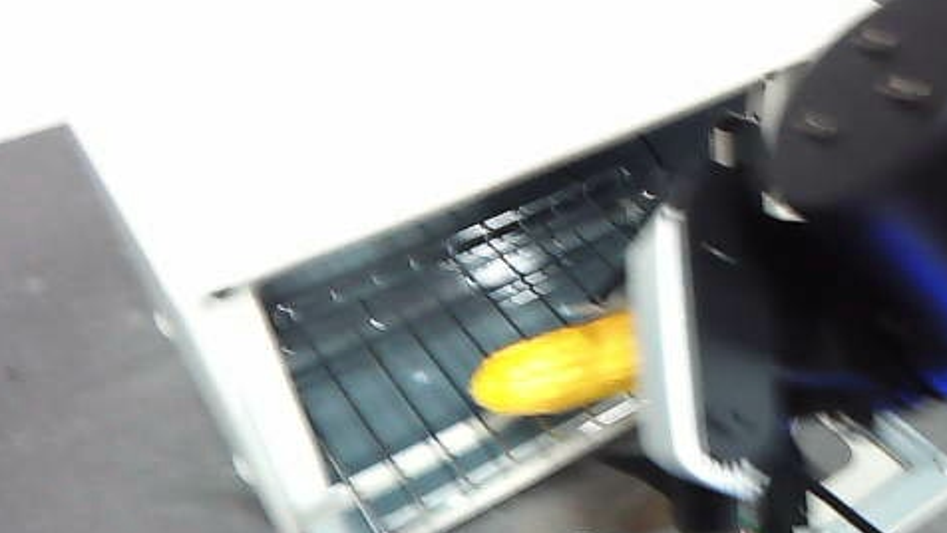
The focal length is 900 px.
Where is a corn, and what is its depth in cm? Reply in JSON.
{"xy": [554, 364], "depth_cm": 42.2}
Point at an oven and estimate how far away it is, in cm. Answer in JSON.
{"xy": [444, 66], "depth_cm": 39.9}
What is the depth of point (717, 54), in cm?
40.8
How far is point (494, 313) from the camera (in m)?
0.536
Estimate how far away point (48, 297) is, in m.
0.598
